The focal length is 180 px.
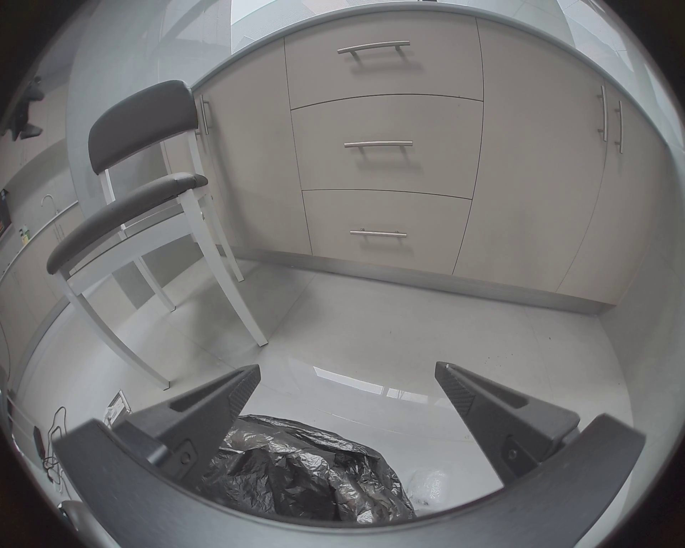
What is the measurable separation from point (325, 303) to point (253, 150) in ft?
1.77

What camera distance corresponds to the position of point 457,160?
0.33 meters

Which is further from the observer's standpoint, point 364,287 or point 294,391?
point 364,287

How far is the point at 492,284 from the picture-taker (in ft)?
1.66

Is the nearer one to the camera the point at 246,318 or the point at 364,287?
the point at 246,318

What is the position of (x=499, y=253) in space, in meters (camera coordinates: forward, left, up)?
(0.400, -0.417, 0.053)

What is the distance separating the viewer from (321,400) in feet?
1.17

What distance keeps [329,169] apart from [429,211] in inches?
10.82

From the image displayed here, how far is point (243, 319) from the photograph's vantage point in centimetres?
40.8

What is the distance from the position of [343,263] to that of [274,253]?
12.62 inches

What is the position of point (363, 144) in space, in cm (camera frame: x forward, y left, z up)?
(35.9, -4.7, 28.7)

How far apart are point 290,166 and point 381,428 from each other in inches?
26.50

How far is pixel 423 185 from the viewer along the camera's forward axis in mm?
387

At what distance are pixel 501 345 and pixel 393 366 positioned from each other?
32.2 cm

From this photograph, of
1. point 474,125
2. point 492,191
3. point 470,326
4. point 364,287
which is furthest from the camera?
point 364,287

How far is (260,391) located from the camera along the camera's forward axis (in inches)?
14.70

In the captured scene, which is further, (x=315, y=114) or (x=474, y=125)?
(x=315, y=114)

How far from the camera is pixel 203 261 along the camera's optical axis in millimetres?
916

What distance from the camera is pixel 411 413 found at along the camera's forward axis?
31.6 centimetres

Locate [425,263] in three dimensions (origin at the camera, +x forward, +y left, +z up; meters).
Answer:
(0.504, -0.239, 0.029)

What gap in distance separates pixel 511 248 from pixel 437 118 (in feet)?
1.20

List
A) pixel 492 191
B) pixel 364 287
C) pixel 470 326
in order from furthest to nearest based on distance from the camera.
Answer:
pixel 364 287, pixel 470 326, pixel 492 191

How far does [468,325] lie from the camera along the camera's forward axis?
47.5 cm
